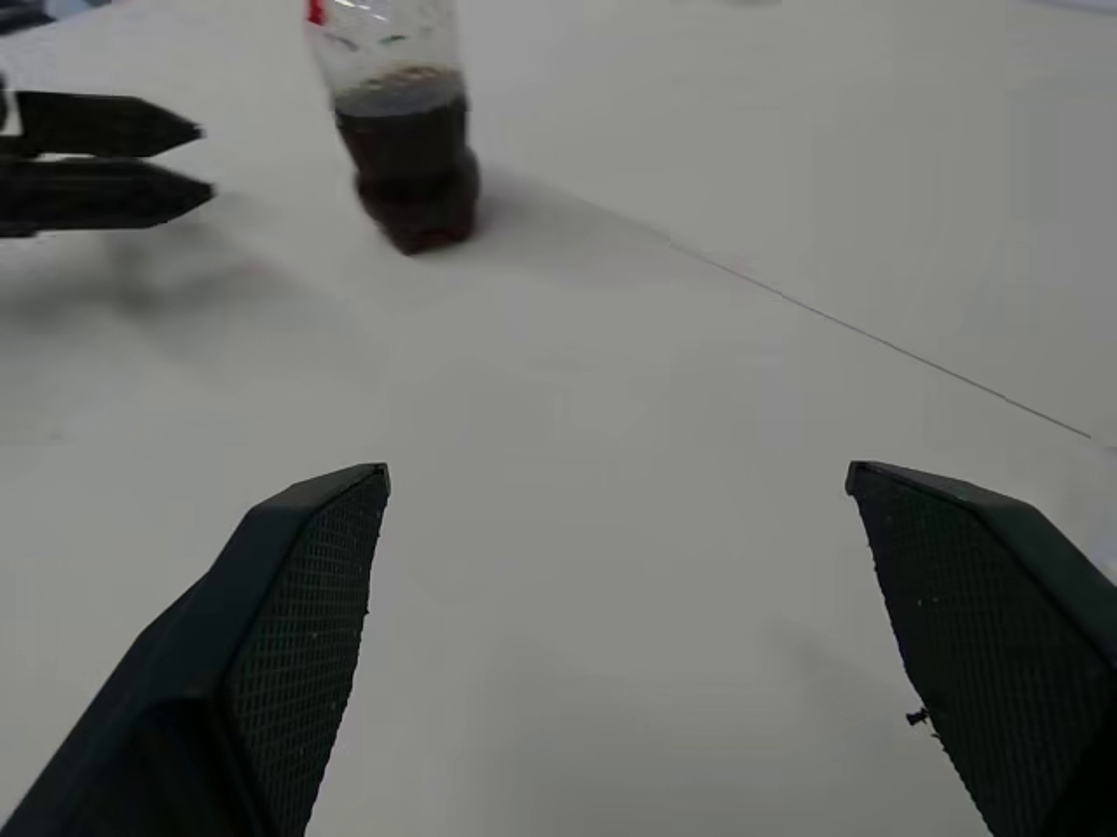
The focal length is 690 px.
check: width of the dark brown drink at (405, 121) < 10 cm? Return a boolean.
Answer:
True
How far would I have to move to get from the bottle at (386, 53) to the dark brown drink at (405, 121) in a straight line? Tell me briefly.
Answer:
Around 3 cm.
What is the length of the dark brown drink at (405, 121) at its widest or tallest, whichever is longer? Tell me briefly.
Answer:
Probably 8 cm.
